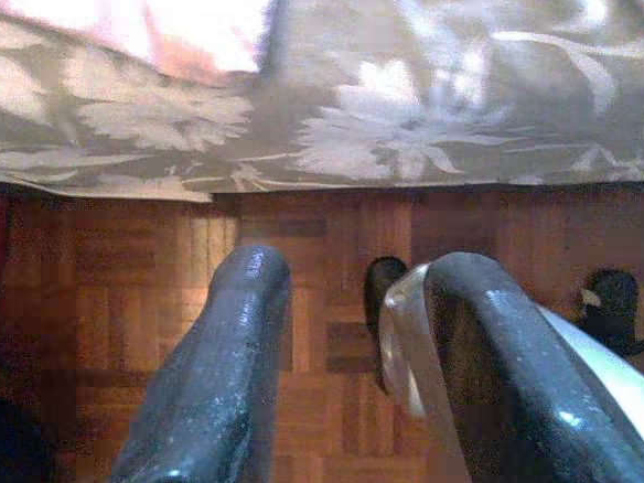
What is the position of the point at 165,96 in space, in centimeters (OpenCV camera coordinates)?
(-9.4, -8.7, 26.9)

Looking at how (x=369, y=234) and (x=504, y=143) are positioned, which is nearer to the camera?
(x=504, y=143)

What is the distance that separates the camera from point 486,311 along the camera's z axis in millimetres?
73

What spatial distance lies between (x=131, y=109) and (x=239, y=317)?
26.2cm

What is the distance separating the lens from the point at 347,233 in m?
0.668

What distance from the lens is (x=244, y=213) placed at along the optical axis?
0.678m

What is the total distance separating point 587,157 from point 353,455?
54.9 cm

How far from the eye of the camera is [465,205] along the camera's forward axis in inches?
25.64

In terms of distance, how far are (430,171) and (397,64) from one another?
0.514 ft

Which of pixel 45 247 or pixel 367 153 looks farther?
pixel 45 247

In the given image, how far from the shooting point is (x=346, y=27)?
0.836 ft

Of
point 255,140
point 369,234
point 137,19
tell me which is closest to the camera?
point 137,19

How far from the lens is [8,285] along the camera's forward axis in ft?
2.317

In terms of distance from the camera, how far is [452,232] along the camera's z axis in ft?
2.152

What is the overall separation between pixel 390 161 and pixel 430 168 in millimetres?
46

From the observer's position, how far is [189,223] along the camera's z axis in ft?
2.206

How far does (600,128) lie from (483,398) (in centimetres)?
31.8

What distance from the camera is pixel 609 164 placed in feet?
1.307

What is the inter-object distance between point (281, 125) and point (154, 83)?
0.084 m

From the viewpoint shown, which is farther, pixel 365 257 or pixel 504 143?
pixel 365 257

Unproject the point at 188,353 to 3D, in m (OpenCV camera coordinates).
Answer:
(-0.019, 0.016, 0.064)

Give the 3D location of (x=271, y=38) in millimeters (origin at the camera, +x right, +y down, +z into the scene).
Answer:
(-28, -116, 254)

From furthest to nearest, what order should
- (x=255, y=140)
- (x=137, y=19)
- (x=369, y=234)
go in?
1. (x=369, y=234)
2. (x=255, y=140)
3. (x=137, y=19)
